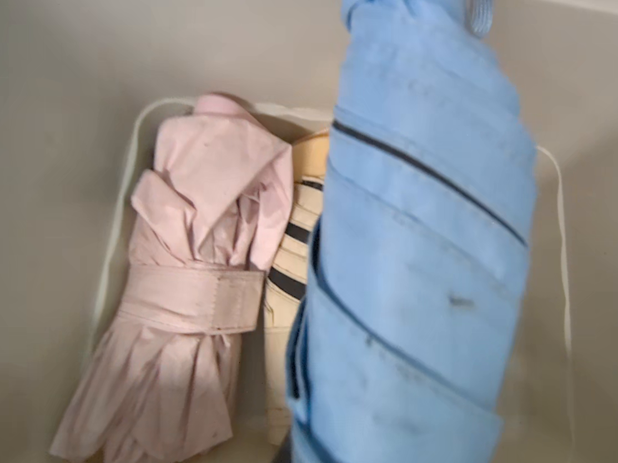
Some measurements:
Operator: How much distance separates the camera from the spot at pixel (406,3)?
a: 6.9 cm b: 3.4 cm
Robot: a
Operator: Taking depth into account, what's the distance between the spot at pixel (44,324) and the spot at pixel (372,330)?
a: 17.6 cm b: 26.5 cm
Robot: a
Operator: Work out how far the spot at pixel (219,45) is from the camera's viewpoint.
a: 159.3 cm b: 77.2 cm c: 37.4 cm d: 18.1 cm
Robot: d
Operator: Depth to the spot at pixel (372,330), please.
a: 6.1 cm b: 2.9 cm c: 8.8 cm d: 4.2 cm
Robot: a
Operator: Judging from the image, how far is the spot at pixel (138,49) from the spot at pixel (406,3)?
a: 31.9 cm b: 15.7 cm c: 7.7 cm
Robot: b
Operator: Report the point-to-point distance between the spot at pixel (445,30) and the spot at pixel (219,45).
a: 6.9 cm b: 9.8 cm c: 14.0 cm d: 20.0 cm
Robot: c
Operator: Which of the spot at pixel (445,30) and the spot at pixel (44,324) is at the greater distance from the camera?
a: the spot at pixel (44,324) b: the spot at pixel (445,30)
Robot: a
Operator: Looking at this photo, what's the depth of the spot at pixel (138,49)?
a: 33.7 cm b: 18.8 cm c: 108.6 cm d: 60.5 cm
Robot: b
